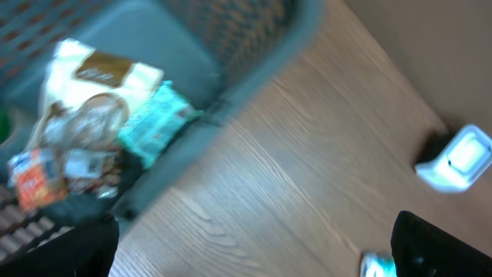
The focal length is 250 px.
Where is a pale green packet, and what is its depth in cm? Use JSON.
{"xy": [159, 118], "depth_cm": 39.4}
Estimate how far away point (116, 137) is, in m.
0.37
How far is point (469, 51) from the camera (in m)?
0.47
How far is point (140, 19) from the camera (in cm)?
42.3
